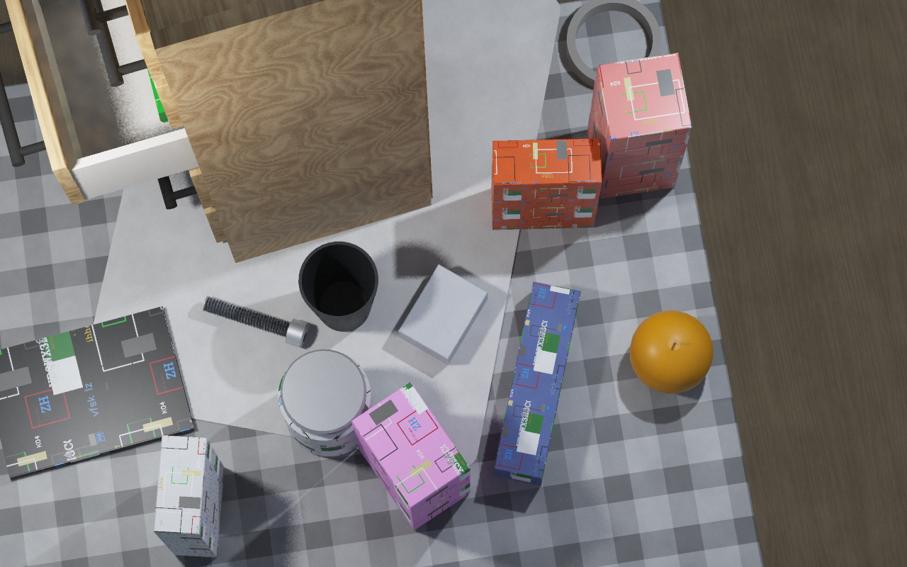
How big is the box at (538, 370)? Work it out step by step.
Real span ≈ 18.9 cm
Edges: (516, 480), (556, 286)
Span in the image = √((556 − 516)² + (480 − 286)²) = 198 px
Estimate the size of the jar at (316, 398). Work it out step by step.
Real span ≈ 7.8 cm
Edges: (280, 384), (359, 415)
Span in the image = √((359 − 280)² + (415 − 384)²) = 85 px
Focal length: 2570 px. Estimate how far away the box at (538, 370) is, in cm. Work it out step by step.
Depth = focal length × real span ÷ span in the image = 2570 × 18.9 ÷ 198 = 245.3 cm
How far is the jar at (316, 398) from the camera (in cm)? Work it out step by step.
Depth = focal length × real span ÷ span in the image = 2570 × 7.8 ÷ 85 = 235.8 cm
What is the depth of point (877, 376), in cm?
332.4
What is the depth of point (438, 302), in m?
2.44
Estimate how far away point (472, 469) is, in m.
2.44
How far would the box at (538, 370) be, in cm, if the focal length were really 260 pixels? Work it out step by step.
Depth = focal length × real span ÷ span in the image = 260 × 18.9 ÷ 198 = 24.8 cm
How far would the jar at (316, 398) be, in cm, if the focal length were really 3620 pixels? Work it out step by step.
Depth = focal length × real span ÷ span in the image = 3620 × 7.8 ÷ 85 = 332.2 cm
